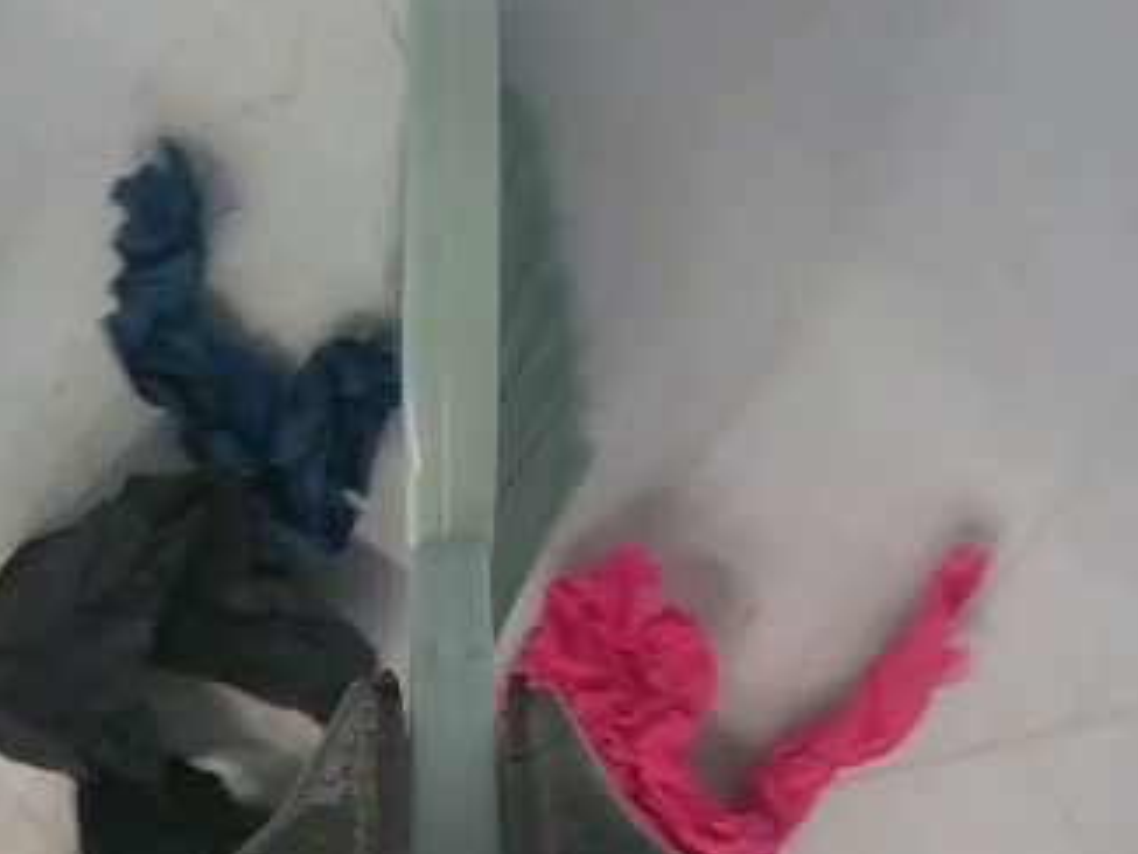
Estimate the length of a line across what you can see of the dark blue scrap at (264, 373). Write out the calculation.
Physical size ≈ 5.5 cm
Edges: (118, 246), (369, 464)
Apparent size = sqrt((369 - 118)^2 + (464 - 246)^2) = 332 px
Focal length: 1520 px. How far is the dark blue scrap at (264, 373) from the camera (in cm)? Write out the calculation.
Distance from the camera = focal length * physical size / apparent size = 1520 * 5.5 / 332 = 25.2 cm
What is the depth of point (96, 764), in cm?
26.1
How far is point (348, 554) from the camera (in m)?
0.267
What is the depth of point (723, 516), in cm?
27.1
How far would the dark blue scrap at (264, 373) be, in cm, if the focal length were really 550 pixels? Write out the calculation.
Distance from the camera = focal length * physical size / apparent size = 550 * 5.5 / 332 = 9.1 cm
